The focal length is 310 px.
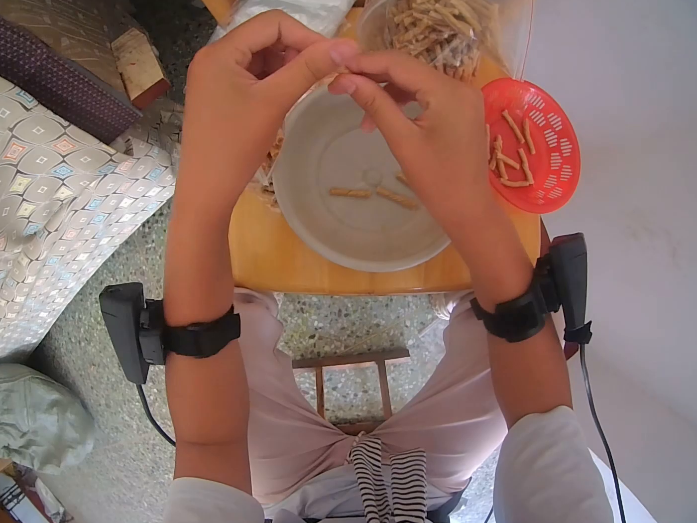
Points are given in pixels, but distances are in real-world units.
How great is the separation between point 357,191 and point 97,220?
568 millimetres

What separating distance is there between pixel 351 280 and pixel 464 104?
241mm

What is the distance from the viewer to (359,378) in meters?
0.811

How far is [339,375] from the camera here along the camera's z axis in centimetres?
81.2

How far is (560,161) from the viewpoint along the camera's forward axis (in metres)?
0.316

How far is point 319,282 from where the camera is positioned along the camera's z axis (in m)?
0.347

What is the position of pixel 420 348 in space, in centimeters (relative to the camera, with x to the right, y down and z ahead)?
(20.2, 24.0, 80.8)

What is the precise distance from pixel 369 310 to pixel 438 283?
456 millimetres

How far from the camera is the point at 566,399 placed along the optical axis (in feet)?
0.668

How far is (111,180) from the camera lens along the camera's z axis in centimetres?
42.4

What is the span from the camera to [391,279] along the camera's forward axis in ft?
1.137

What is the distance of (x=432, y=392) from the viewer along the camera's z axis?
1.253ft

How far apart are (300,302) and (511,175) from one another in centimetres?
60.1

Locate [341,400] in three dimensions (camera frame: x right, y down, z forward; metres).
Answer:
(-0.017, 0.401, 0.820)

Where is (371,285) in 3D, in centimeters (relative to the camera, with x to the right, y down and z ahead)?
(2.6, 2.7, 34.7)

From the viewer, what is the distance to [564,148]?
1.010 ft

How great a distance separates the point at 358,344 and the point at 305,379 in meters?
0.181
